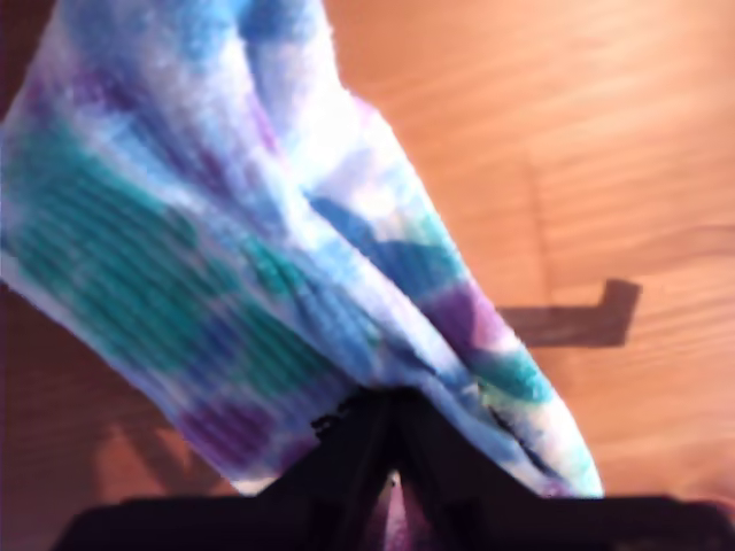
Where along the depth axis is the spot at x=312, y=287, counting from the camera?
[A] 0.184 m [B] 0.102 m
B
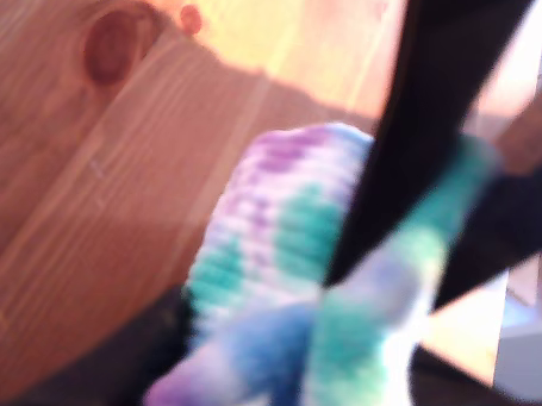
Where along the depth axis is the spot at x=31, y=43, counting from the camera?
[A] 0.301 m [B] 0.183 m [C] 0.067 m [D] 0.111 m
B
